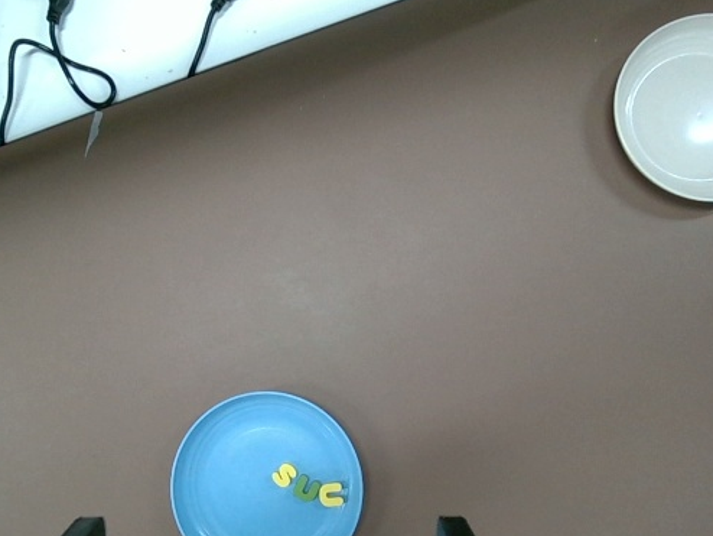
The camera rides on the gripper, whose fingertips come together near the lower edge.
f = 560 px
Teleop check — nudging the hand 20 cm forward, would it still be short of the blue plate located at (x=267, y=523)? -> Yes.
Which way is the blue plate from the gripper, left or right? -> left
